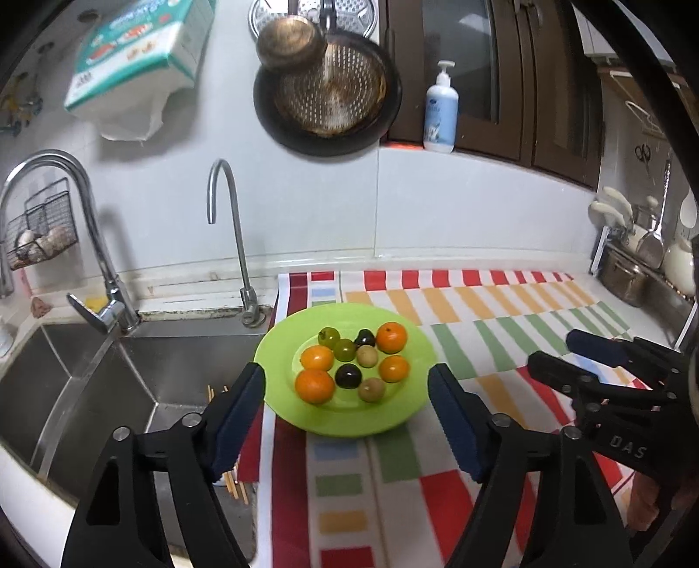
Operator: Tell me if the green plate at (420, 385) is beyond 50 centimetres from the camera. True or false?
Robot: False
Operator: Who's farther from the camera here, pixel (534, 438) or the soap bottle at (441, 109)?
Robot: The soap bottle at (441, 109)
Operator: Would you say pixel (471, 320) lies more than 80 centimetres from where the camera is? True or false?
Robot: False
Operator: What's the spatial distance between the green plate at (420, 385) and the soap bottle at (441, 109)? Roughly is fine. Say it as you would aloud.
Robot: Forty-four centimetres
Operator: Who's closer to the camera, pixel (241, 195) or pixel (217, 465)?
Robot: Pixel (217, 465)
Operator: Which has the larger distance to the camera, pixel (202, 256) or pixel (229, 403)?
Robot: Pixel (202, 256)
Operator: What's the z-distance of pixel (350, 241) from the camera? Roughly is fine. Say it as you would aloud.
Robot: Forty-eight centimetres
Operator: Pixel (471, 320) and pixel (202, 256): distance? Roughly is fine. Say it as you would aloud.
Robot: Forty-nine centimetres
